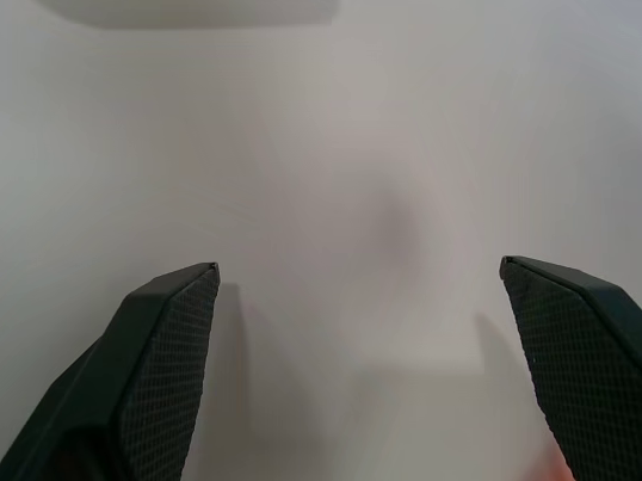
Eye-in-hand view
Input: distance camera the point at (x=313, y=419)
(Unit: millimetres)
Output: 110 millimetres
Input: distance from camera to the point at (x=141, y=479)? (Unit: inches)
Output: 2.4 inches
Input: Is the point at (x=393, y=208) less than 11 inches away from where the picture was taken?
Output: yep
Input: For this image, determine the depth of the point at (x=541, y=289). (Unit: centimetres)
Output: 8.5 centimetres
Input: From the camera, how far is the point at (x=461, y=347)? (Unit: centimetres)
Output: 12.9 centimetres
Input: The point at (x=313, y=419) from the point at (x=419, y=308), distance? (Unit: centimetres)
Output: 4.2 centimetres
